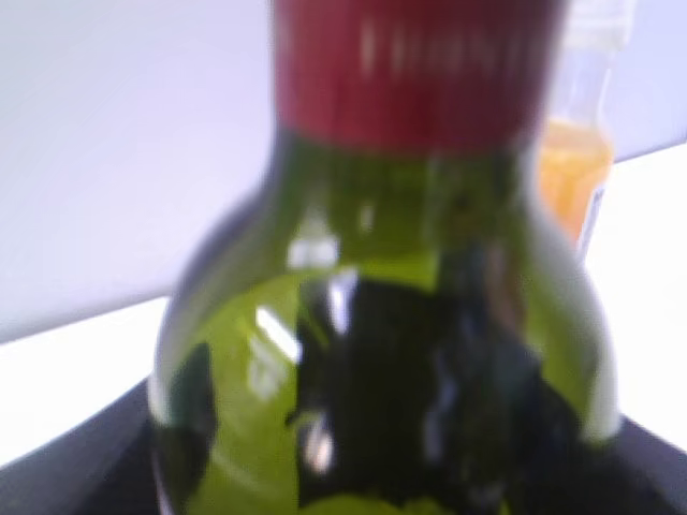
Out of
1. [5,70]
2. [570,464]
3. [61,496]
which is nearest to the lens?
[61,496]

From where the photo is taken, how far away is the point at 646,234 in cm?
45.1

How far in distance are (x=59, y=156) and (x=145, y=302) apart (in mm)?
98

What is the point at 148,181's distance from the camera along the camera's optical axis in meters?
0.304

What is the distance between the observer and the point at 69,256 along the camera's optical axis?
295mm

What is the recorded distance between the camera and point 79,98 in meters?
0.269

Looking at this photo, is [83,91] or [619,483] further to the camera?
[83,91]

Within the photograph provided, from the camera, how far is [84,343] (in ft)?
0.903

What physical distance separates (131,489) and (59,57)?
0.243 meters

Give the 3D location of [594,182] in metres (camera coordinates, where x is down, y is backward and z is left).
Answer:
(-0.023, -0.203, -0.095)

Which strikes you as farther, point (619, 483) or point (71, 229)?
point (71, 229)

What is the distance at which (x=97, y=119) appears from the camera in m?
0.277

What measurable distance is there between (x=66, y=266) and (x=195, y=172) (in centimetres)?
8.9

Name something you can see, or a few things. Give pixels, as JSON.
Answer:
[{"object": "bottle", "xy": [386, 323]}]

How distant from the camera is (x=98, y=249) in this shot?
0.992ft

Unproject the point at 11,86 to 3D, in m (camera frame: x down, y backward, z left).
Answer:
(-0.074, -0.251, 0.159)

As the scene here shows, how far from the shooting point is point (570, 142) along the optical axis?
202mm

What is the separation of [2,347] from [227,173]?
15.2cm
